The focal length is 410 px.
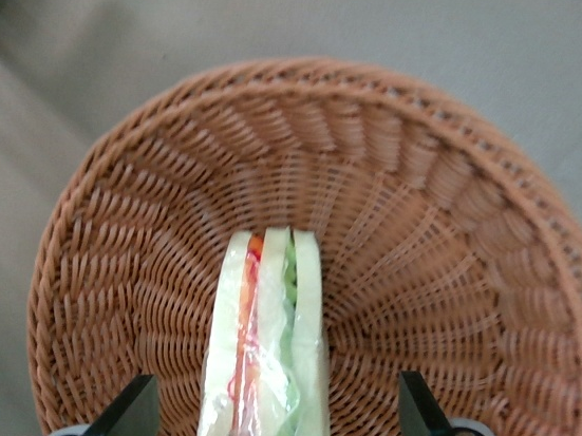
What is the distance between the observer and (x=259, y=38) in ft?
0.83

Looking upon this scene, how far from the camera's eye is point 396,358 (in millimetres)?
225

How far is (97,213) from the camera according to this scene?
230 millimetres

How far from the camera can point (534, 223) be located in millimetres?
166

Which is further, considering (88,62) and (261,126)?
(88,62)

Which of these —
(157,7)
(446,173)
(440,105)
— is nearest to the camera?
(440,105)

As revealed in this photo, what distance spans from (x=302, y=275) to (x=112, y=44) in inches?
8.04

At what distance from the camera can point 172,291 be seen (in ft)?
0.84

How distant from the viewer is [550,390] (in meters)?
0.18

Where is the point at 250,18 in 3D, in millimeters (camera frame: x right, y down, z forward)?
(-24, -122, 254)

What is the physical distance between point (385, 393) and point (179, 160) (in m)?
0.17

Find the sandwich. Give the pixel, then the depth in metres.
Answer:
(265,360), 0.173 metres

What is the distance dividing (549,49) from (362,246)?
0.15m

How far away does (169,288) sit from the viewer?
0.837 feet

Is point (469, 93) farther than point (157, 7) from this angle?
No

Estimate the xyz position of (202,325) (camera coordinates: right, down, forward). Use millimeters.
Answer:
(-54, 66, 249)

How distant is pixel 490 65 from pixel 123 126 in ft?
0.65

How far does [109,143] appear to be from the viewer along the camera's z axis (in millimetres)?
216
